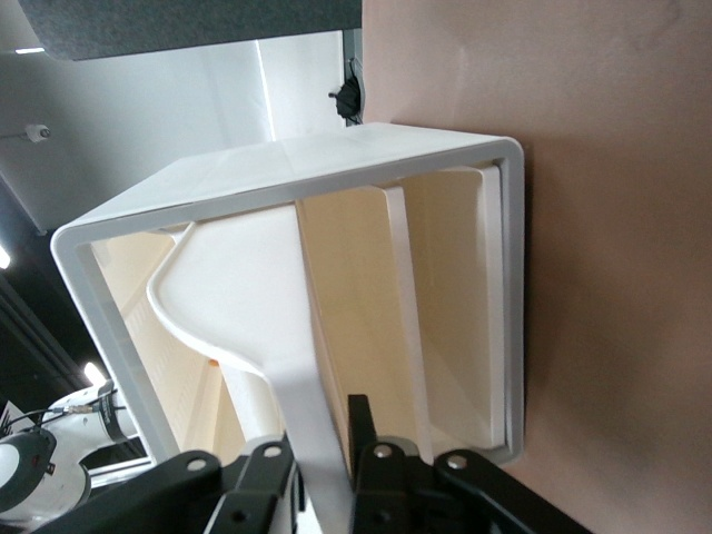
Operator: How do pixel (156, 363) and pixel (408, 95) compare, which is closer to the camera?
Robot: Pixel (156, 363).
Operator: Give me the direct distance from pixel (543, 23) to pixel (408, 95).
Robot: 0.257 m.
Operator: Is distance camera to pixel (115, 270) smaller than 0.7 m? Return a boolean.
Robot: True
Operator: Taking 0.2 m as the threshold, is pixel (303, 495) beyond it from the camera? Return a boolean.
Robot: False
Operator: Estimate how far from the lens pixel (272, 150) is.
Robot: 0.432 m.
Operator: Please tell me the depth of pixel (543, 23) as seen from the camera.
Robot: 0.247 m.
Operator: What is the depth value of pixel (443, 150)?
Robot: 0.267 m.
